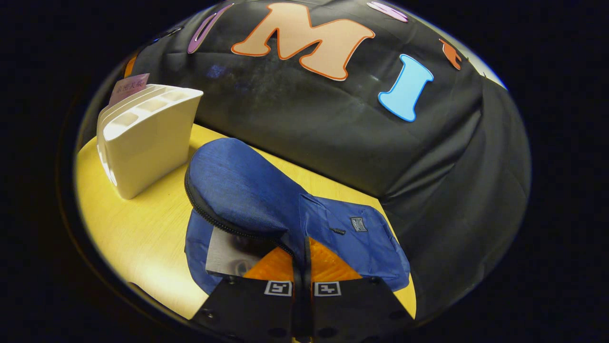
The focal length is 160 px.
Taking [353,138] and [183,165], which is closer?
[183,165]

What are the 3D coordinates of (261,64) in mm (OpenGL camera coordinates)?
(-124, 359, -303)

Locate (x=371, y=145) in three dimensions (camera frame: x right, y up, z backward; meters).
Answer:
(0.213, 0.111, -0.444)

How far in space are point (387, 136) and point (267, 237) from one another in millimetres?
477

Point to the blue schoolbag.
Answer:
[266, 199]

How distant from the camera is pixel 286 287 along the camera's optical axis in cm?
6.1

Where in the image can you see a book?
(228, 252)

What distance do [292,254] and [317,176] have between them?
1.317 feet

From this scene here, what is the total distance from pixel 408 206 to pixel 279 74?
77.3 cm

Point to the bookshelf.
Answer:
[142,137]

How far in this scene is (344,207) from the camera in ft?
1.061

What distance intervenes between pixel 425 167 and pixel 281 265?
63.9 cm

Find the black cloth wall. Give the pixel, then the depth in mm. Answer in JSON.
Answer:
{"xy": [333, 119], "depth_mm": 406}

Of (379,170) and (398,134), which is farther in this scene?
(379,170)

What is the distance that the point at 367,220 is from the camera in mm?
302

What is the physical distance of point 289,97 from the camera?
37.2cm

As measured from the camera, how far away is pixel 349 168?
1.620ft

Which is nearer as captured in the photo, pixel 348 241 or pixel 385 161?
pixel 348 241

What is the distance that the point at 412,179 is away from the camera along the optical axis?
50.2cm

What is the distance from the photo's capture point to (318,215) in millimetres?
274

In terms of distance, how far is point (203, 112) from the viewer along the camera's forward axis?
0.389 meters
